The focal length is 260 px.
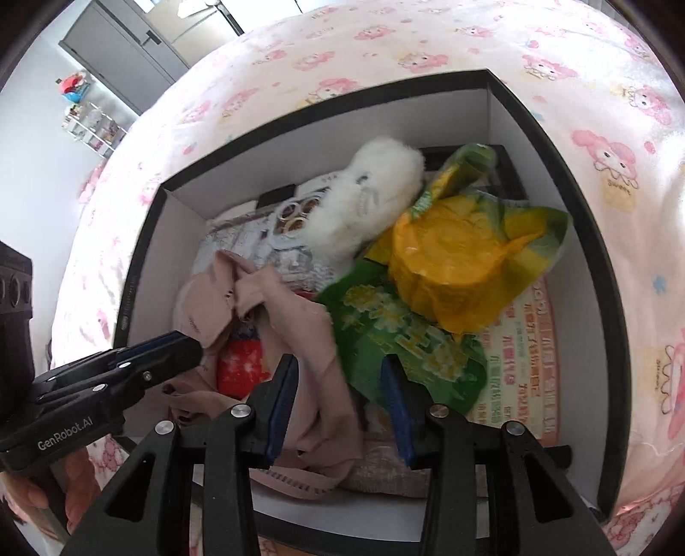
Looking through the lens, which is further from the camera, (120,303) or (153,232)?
(153,232)

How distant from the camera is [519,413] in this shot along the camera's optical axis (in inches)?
4.07

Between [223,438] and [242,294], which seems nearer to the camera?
[223,438]

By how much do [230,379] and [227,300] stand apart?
0.196ft

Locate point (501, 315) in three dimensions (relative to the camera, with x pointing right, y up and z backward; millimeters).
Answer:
(89, -13, -124)

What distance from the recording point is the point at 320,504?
0.103m

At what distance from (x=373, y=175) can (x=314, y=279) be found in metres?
0.078

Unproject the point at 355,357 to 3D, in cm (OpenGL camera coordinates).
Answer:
(0.9, -3.6, -14.2)

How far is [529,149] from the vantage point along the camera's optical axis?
0.098 meters

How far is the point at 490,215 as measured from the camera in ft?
0.308

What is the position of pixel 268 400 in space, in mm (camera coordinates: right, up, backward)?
(-25, -38, -85)

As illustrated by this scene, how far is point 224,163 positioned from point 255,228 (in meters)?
0.064

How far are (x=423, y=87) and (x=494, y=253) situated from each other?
12.3cm

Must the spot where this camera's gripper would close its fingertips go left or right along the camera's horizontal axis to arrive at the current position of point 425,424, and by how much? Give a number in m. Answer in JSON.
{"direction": "right", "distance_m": 0.027}

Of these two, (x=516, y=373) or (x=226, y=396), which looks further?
(x=226, y=396)

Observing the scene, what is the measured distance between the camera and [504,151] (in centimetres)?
13.3

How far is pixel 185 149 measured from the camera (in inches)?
15.03

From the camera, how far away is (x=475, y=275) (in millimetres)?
89

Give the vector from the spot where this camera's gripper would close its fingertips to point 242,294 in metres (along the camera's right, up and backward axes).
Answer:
(-0.058, 0.035, -0.020)

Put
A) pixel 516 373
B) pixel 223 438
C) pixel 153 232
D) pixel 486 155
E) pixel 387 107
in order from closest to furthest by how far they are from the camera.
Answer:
pixel 223 438 → pixel 486 155 → pixel 516 373 → pixel 387 107 → pixel 153 232

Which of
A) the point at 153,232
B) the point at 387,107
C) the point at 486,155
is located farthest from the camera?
the point at 153,232

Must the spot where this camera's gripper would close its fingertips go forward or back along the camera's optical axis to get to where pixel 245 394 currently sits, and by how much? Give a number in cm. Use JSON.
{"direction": "forward", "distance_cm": 3.5}

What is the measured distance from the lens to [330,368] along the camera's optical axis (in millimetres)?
125

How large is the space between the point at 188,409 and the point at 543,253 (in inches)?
8.62

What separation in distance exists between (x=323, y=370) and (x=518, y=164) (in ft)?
0.548

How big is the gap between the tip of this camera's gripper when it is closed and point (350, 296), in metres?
0.040

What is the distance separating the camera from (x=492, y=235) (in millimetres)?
91
